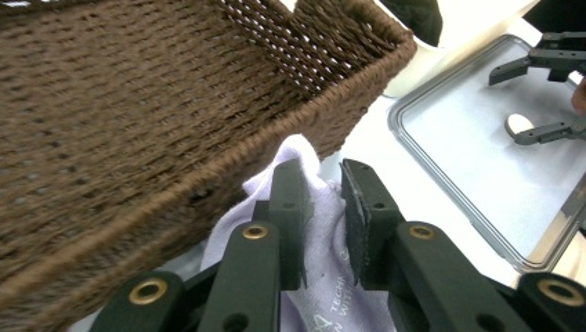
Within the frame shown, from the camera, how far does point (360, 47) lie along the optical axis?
0.644ft

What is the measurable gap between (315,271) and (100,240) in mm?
73

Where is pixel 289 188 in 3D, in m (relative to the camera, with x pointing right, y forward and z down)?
(-0.001, 0.086, 0.007)

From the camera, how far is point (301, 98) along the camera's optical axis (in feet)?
0.916

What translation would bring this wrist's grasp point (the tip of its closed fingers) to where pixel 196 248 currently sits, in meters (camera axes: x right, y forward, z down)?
(-0.078, 0.097, 0.051)

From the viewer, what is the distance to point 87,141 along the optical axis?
8.72 inches

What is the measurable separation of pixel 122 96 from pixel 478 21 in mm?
403

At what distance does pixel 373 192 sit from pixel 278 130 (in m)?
0.044

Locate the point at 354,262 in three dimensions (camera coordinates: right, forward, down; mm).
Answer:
(18, 86, 28)

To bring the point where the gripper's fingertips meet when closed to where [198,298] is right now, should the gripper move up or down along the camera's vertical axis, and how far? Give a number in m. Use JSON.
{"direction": "down", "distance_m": 0.023}

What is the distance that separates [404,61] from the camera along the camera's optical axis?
0.166m

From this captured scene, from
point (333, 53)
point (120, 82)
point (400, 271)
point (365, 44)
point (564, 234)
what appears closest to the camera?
point (400, 271)

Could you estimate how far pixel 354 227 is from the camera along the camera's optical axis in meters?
0.087

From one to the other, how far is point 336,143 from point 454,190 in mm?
128

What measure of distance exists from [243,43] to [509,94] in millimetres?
323

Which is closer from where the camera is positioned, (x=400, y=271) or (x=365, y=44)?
(x=400, y=271)

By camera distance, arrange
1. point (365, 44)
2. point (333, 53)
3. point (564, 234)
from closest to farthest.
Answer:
point (365, 44)
point (333, 53)
point (564, 234)

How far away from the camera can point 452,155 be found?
29.9 cm

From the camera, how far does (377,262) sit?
7.9 centimetres

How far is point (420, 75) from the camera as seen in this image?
0.284 metres

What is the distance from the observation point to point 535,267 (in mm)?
261

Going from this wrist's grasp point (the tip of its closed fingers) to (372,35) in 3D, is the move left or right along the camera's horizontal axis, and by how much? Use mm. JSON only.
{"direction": "right", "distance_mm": 39}

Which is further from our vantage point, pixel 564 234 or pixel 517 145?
pixel 517 145

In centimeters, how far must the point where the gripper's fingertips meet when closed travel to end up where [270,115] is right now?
16.5

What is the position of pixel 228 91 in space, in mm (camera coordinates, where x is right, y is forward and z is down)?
(-57, 268, -66)

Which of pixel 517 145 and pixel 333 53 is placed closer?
pixel 333 53

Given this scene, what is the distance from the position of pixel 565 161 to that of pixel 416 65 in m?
0.224
